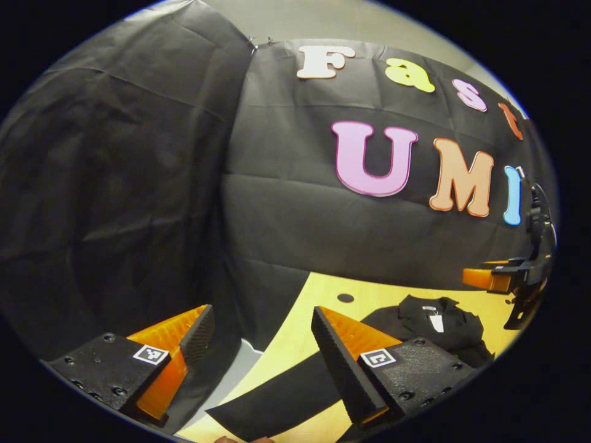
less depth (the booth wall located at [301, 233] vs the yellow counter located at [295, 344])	The yellow counter.
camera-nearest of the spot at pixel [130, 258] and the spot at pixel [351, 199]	The spot at pixel [130, 258].
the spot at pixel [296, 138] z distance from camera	69.3 centimetres.
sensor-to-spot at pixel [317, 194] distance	69.8 centimetres.
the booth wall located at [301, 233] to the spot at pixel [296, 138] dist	41.4 centimetres.
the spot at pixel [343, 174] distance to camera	66.9 centimetres.
